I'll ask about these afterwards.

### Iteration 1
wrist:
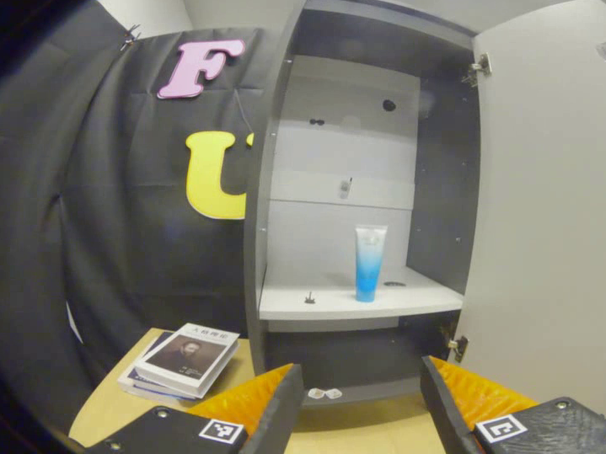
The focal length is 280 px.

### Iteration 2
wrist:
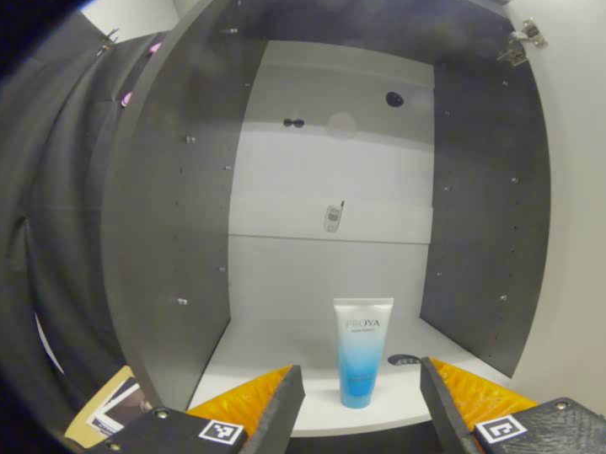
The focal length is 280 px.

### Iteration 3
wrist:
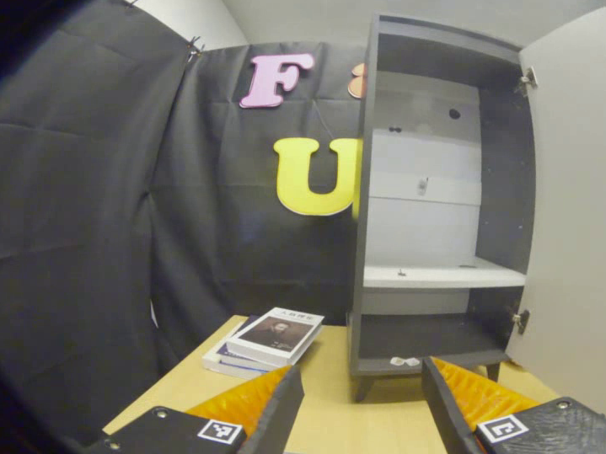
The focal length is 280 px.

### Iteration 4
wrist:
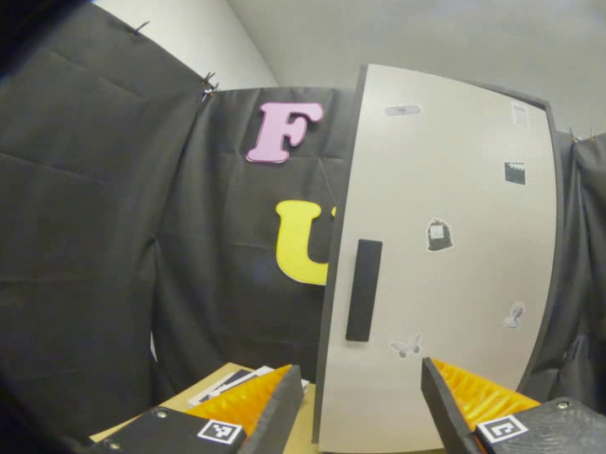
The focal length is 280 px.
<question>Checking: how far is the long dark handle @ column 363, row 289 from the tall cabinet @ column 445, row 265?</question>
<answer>About 130 mm</answer>
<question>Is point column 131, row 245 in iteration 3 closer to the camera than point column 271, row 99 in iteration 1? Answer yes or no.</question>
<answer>No</answer>
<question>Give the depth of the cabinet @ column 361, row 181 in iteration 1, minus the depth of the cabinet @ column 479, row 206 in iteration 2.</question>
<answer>340 mm</answer>
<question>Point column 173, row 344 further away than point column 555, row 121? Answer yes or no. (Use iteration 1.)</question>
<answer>Yes</answer>
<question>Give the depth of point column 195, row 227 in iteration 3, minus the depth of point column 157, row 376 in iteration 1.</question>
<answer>591 mm</answer>
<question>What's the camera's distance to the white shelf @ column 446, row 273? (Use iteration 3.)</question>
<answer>About 501 mm</answer>
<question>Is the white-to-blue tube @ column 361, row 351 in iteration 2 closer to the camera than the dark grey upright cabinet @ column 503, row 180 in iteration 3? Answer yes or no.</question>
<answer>Yes</answer>
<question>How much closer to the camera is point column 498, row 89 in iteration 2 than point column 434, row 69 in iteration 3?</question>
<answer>326 mm</answer>
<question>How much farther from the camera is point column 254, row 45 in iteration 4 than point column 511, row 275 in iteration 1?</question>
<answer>2015 mm</answer>
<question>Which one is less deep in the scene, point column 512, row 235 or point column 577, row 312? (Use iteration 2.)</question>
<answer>Point column 577, row 312</answer>
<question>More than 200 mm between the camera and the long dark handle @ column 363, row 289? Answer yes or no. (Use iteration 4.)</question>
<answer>Yes</answer>
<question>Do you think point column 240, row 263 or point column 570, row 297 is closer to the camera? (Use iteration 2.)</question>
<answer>Point column 570, row 297</answer>
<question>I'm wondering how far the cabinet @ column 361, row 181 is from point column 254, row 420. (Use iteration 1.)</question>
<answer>About 661 mm</answer>
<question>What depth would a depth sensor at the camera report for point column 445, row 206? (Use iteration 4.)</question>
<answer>About 364 mm</answer>
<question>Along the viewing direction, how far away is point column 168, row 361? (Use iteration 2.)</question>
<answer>About 185 mm</answer>
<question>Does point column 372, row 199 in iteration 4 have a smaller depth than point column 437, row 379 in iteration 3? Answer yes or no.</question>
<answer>No</answer>
